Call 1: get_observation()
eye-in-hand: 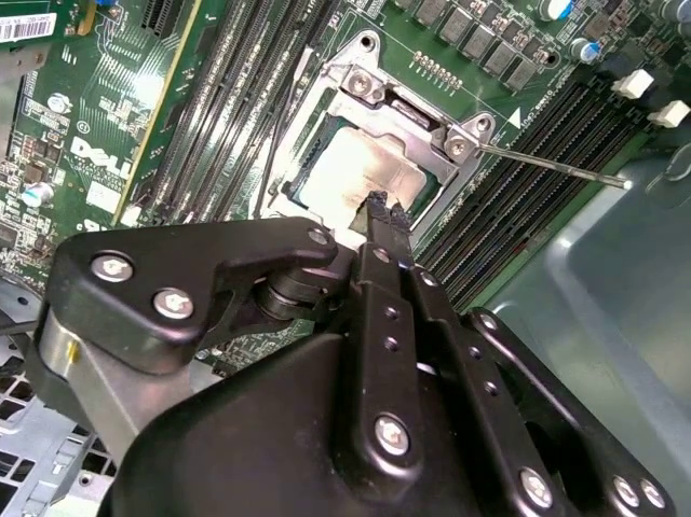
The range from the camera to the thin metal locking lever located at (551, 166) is thirteen centimetres.
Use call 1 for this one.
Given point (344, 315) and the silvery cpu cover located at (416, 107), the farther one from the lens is the silvery cpu cover located at (416, 107).
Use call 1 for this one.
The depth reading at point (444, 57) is sixteen centimetres.
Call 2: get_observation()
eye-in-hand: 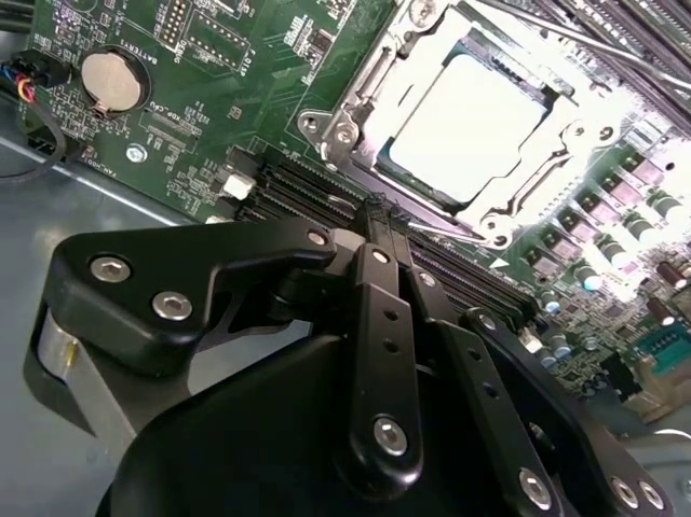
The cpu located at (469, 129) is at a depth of fifteen centimetres.
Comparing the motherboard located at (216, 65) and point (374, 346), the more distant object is the motherboard located at (216, 65).
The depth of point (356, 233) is fifteen centimetres.
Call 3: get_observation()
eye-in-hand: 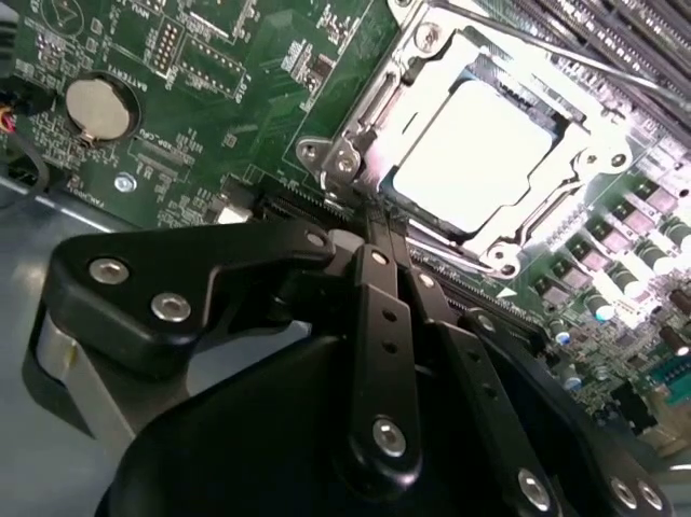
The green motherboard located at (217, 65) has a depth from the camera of fourteen centimetres.
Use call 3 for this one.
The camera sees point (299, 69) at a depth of fourteen centimetres.
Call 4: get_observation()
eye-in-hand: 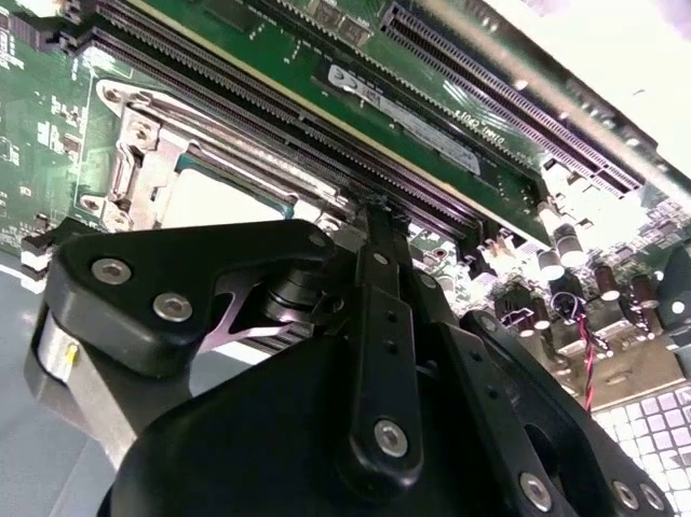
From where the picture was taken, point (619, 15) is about four centimetres away.
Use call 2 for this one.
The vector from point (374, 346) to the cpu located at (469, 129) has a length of ten centimetres.
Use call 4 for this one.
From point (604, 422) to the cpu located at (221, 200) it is seventeen centimetres.
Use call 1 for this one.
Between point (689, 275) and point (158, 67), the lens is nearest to point (689, 275).
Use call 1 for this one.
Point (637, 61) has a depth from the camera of fifteen centimetres.
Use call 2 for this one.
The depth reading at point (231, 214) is sixteen centimetres.
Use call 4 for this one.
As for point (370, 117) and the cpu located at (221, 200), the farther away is the cpu located at (221, 200).
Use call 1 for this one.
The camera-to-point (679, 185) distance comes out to sixteen centimetres.
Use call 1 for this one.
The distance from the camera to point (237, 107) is seventeen centimetres.
